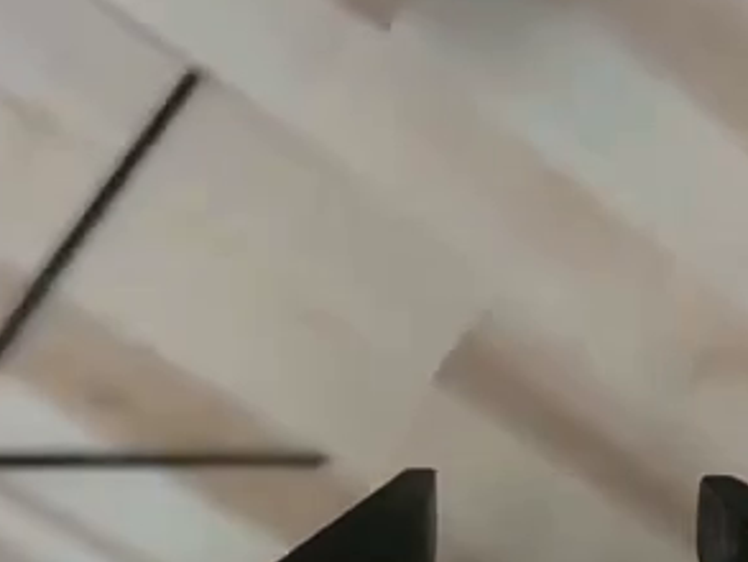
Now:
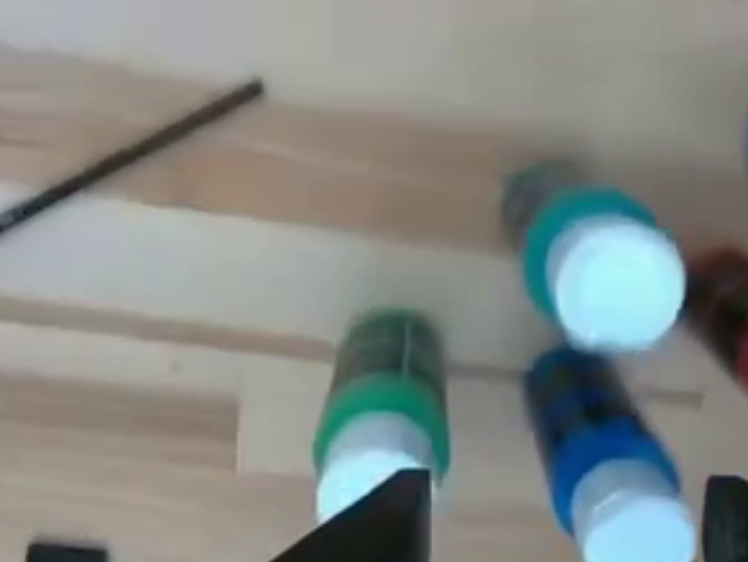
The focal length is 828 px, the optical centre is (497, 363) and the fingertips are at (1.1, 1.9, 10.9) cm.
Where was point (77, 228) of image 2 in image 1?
[142, 490]
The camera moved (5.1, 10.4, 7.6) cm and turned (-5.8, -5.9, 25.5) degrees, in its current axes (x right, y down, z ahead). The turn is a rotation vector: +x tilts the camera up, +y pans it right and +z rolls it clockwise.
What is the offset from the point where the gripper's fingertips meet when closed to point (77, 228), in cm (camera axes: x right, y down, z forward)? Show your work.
Same point in image 1: (142, 490)
Lens distortion: small
With the camera's turn undone = (142, 490) rotated by (5.8, 5.9, -25.5) degrees = (307, 520)
Parallax in y = 520 − 228 = 292 px
Pixels from centre = 520 − 363 = 157 px
Depth = (focal length × move down − pixels from centre × move ahead) ÷ parallax = (828 × 10.4 − 157 × 7.6) ÷ 292 = (8611.2 − 1193.2) ÷ 292 = 7418 ÷ 292 = 25.4 cm
Right of the camera = (x − centre x) × depth ÷ focal length = (77 − 497) × 25.4 ÷ 828 = -12.9 cm
Down from the camera = (y − centre y) × depth ÷ focal length = (228 − 363) × 25.4 ÷ 828 = -4.1 cm
From the fingertips = (right, down, depth) − fingertips = (-12.9, -4.1, 25.4) − (1.1, 1.9, 10.9) = (-14.0, -6.0, 14.5) cm
Would closing now pinch that exact spot? no
